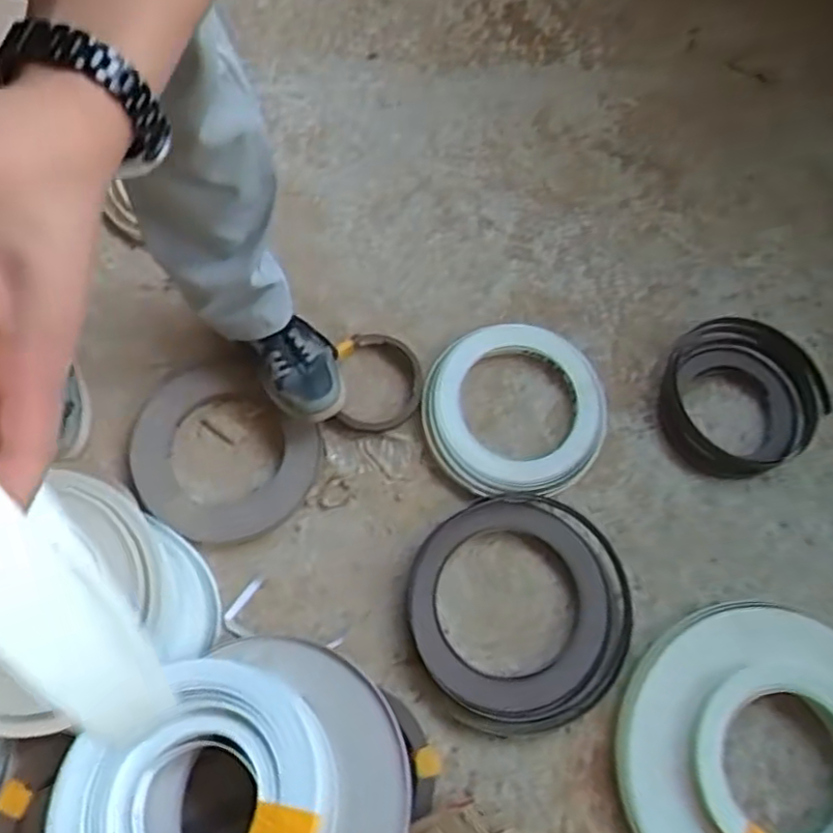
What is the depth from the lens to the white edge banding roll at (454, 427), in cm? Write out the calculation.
Edge pixels: (421, 409), (606, 409)
Physical span across the view ≈ 26.8 cm
Span in pixels = 606 - 421 = 185 px
Focal length ≈ 700 px
Distance from the camera = focal length · physical span / span in pixels = 700 · 26.8 / 185 = 101.4 cm
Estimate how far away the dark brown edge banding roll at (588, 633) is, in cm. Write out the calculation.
Edge pixels: (519, 497), (519, 735)
Physical span across the view ≈ 31.7 cm
Span in pixels = 735 - 497 = 238 px
Distance from the camera = focal length · physical span / span in pixels = 700 · 31.7 / 238 = 93.2 cm
